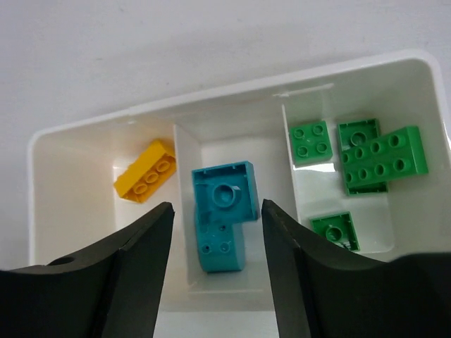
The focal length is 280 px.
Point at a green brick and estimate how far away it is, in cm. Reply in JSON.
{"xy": [392, 156], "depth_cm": 18.3}
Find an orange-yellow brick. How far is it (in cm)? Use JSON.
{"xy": [153, 167], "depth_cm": 26.5}
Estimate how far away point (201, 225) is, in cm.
22.7
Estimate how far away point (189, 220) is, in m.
0.22
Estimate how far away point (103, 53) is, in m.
0.33
